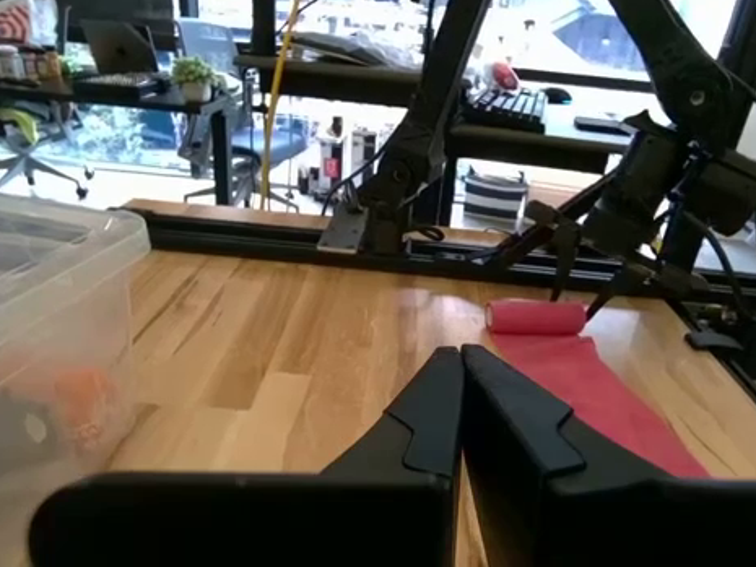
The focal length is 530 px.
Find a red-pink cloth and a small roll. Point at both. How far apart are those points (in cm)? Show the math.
Red-pink cloth: pixel (558, 361), depth ≈ 53.5 cm
Small roll: pixel (517, 315), depth ≈ 57.2 cm
Offset in the image plane ≈ 5.5 cm
Depth offset = 57.2 - 53.5 = 3.7 cm
Total distance = sqrt(offset in the image plane^2 + depth offset^2) = sqrt(5.5^2 + 3.7^2) = 6.6 cm
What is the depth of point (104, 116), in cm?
327.4
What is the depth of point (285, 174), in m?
3.445
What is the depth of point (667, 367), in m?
0.542
